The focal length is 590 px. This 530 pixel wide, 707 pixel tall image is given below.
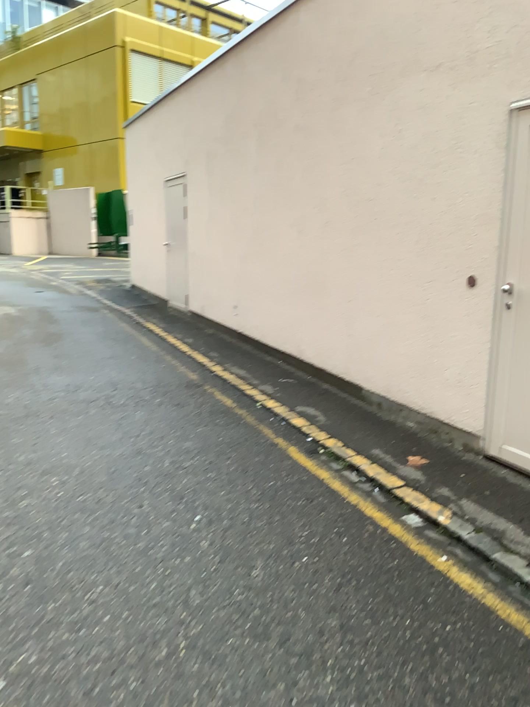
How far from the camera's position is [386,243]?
4422 millimetres

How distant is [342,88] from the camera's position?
482cm

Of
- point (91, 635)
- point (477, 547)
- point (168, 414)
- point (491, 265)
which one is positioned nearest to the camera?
point (91, 635)

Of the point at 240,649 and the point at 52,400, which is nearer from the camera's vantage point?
the point at 240,649

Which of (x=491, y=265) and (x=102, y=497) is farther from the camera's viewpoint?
(x=491, y=265)

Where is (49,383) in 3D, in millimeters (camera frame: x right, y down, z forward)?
(-1815, 323, 4969)

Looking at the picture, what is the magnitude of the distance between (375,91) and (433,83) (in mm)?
661

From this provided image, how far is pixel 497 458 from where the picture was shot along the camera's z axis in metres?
3.59

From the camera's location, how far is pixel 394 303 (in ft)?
14.3

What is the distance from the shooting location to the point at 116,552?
260cm

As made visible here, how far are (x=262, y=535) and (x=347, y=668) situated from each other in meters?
0.90

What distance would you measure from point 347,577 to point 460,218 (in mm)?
2319

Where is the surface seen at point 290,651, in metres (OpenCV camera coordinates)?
(0.09, 1.07, 2.05)

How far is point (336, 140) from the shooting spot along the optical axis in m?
4.90

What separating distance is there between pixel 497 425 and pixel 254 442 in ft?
5.17

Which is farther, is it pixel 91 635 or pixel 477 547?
pixel 477 547

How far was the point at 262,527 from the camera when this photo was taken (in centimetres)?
291

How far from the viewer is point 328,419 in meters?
4.46

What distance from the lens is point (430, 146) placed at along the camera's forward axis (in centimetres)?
391

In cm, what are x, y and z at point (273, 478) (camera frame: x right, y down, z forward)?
(6, 79, 350)

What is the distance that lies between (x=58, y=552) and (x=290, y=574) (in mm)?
1020

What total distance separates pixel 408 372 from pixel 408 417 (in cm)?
35

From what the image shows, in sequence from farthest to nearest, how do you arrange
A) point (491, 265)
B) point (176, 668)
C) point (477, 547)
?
point (491, 265)
point (477, 547)
point (176, 668)
